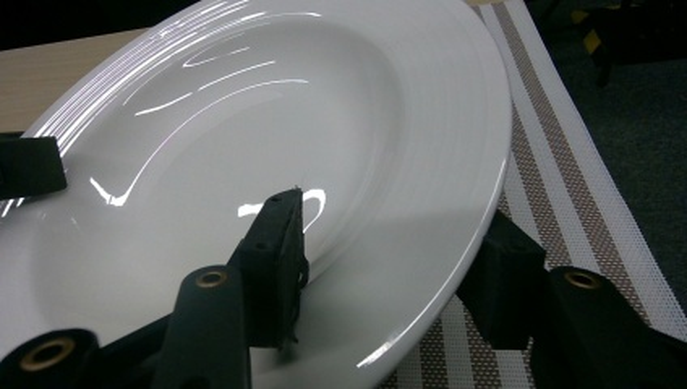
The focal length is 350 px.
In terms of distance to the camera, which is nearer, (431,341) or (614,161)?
(431,341)

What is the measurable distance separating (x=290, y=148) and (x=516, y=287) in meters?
0.109

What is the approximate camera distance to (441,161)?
0.084m

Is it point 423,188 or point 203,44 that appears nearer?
point 423,188

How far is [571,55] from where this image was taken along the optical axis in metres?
1.214

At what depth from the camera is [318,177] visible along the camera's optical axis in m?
0.132

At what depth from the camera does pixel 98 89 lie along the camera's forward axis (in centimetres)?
17.7

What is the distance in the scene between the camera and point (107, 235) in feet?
0.487

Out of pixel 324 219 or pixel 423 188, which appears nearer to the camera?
pixel 423 188

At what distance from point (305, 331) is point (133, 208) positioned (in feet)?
0.419

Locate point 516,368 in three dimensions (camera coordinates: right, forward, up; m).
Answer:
(0.078, 0.157, -0.079)

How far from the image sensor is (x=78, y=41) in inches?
18.96

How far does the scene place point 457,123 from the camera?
88 millimetres

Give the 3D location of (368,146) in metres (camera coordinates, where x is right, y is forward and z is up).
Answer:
(0.009, 0.120, 0.016)

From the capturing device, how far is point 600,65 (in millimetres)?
1141

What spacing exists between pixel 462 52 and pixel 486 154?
0.037 m

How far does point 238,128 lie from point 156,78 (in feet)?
0.184

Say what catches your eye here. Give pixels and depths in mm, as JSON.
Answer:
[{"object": "placemat", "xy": [567, 162], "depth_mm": 216}, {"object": "plate", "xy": [284, 104], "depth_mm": 169}]
